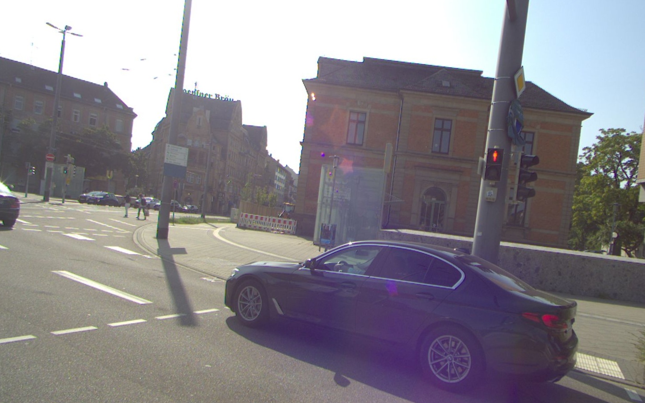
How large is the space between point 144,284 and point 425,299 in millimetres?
6126

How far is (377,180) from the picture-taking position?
2304cm

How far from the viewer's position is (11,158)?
72.7 metres

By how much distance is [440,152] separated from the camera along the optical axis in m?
31.3

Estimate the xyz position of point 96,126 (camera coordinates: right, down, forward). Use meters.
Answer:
(-38.98, -12.38, 80.20)

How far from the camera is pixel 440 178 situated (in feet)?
101

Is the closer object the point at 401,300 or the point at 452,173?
the point at 401,300

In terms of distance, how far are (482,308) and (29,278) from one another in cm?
754

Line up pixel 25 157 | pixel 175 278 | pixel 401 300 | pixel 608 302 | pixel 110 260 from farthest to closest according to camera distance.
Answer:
pixel 25 157 > pixel 608 302 > pixel 110 260 > pixel 175 278 > pixel 401 300

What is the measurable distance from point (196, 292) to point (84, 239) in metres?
8.51

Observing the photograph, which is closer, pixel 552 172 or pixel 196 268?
pixel 196 268

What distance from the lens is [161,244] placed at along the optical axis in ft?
54.6

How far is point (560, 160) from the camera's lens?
3105 centimetres

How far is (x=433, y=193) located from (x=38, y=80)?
70.3 metres

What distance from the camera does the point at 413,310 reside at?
4765 millimetres

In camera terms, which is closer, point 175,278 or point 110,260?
point 175,278

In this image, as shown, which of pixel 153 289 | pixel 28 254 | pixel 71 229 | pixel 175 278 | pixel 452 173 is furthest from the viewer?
pixel 452 173

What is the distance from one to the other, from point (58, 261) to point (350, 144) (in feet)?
80.9

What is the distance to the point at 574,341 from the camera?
3.92 m

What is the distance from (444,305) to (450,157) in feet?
91.4

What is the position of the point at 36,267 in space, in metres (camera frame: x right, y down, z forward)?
(-5.60, 1.27, 8.99)

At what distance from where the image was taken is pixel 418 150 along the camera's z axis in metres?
31.3

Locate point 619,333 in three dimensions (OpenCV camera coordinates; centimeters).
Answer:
(603, 256, 842)
